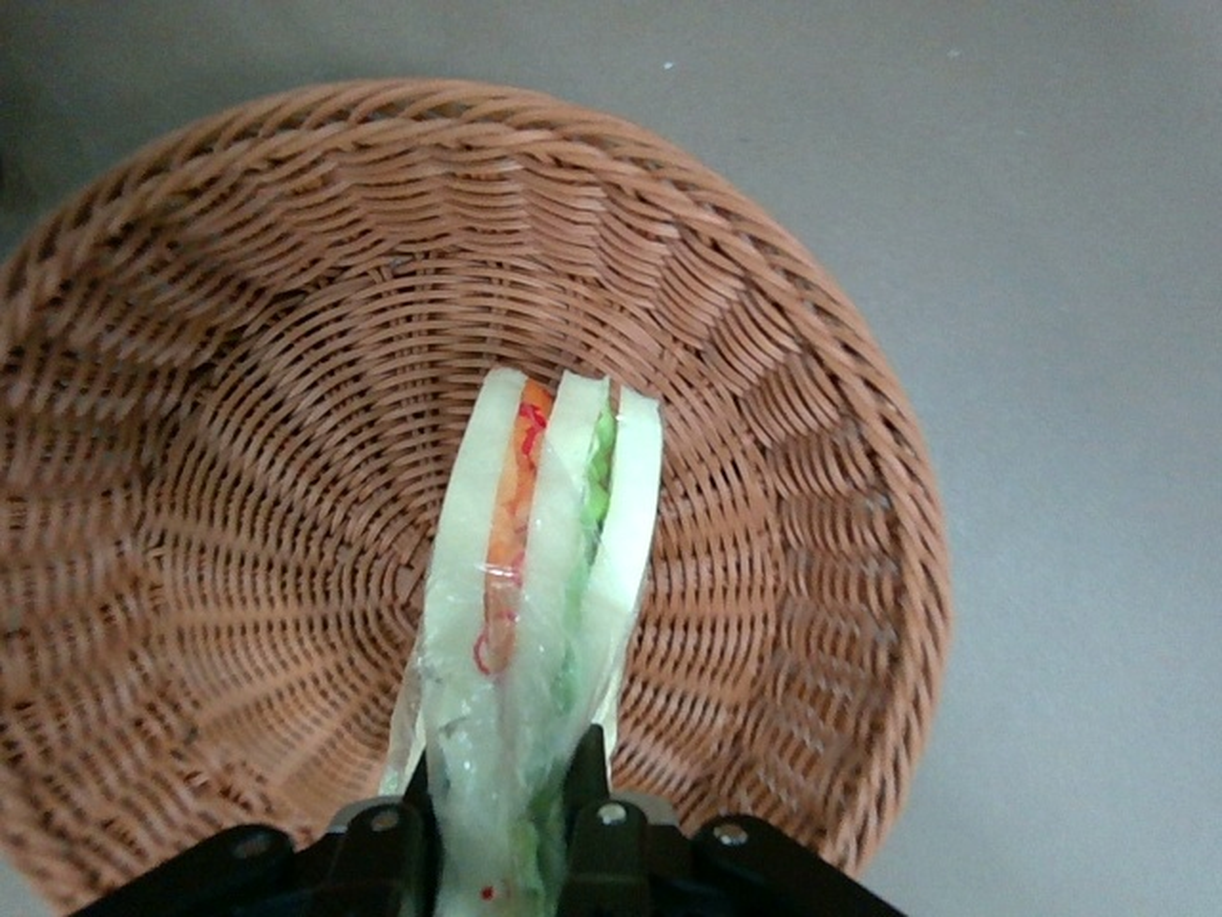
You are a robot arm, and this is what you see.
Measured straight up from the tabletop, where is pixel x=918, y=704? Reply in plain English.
It's 5.4 cm up.
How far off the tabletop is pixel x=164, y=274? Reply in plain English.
It's 3.8 cm up.
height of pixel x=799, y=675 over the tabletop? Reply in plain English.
It's 2.3 cm up.
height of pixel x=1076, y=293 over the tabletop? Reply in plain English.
Its height is 0.0 cm.
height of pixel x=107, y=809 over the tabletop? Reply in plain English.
Its height is 3.7 cm.
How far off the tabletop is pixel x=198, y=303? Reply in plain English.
Its height is 2.5 cm.
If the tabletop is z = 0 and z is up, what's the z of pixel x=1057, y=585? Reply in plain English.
It's 0.0 cm up.
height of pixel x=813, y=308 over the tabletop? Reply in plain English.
Its height is 4.9 cm.
